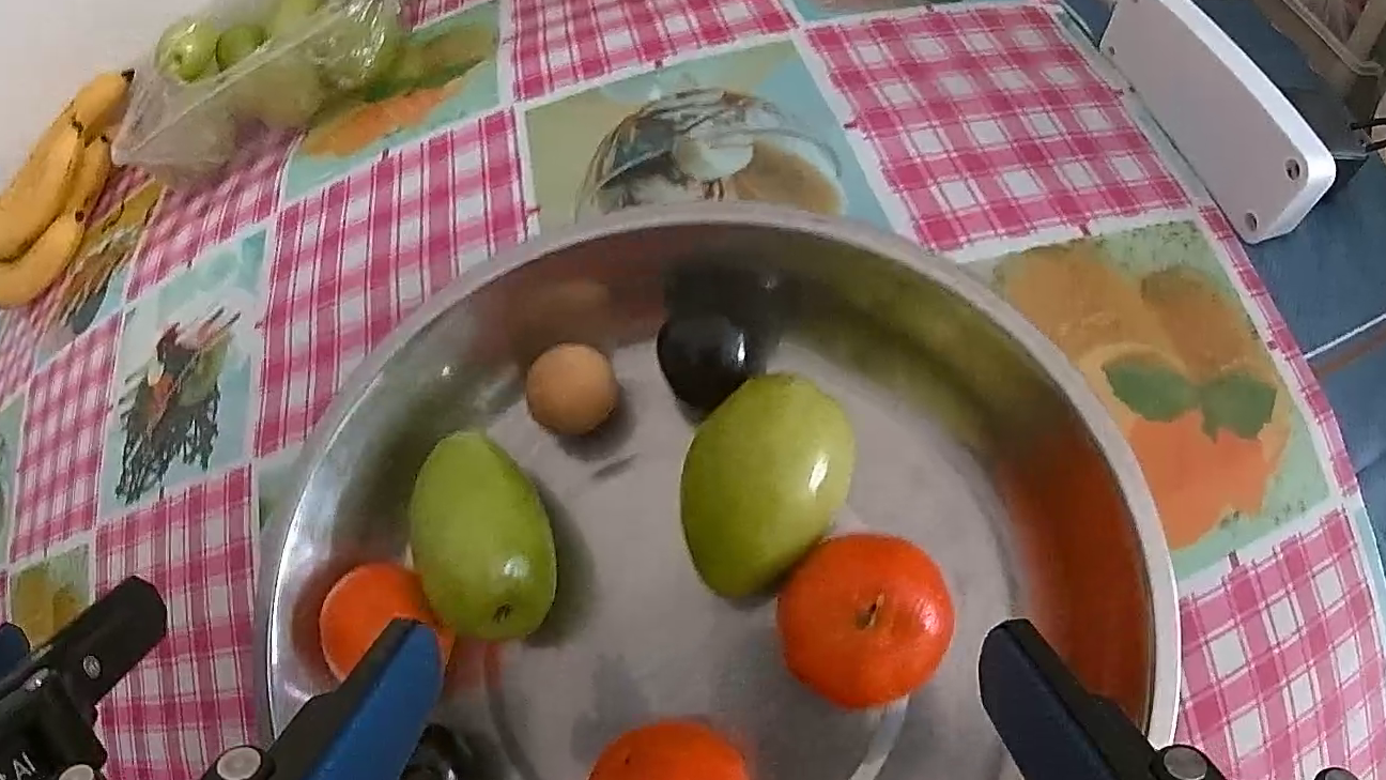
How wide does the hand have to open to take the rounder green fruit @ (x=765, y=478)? Edge to edge, the rounder green fruit @ (x=765, y=478) spans 49 mm.
